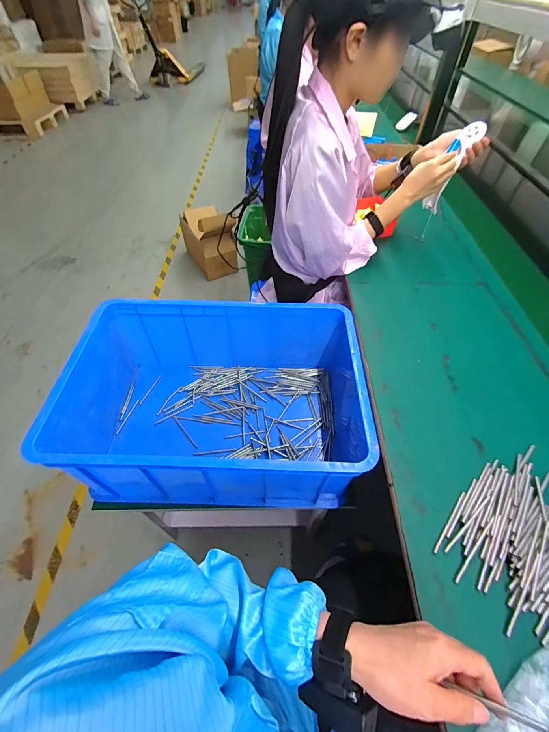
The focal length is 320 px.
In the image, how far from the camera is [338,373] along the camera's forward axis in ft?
2.68

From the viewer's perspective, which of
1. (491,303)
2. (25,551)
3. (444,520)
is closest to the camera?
(444,520)

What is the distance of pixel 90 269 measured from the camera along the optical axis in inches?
85.00

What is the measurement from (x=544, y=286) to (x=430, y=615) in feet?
2.96

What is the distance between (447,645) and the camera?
0.925ft

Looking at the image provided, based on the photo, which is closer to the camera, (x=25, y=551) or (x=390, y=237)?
(x=390, y=237)

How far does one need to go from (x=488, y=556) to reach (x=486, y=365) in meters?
0.36

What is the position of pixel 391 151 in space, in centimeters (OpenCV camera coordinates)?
(45.1, -82.8, 121.7)

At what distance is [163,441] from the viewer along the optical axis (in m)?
0.79

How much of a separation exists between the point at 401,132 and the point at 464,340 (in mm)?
1445

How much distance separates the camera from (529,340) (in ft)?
2.21

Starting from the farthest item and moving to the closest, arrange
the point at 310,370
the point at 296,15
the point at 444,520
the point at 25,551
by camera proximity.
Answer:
the point at 25,551, the point at 310,370, the point at 296,15, the point at 444,520

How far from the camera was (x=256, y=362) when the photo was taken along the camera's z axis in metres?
0.94

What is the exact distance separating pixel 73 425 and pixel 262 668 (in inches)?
21.81

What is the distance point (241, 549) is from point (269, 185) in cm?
114.2

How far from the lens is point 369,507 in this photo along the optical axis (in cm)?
106.0

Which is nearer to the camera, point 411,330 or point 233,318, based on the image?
point 411,330

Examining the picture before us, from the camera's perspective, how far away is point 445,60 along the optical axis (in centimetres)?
101.5

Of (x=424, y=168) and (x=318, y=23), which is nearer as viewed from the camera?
(x=318, y=23)

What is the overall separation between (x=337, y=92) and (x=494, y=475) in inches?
30.30

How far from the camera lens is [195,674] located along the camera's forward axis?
0.662 ft

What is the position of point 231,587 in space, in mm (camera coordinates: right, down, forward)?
(-48, 246, 352)

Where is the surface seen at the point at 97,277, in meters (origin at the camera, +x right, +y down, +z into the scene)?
(-1.180, -0.588, 2.105)
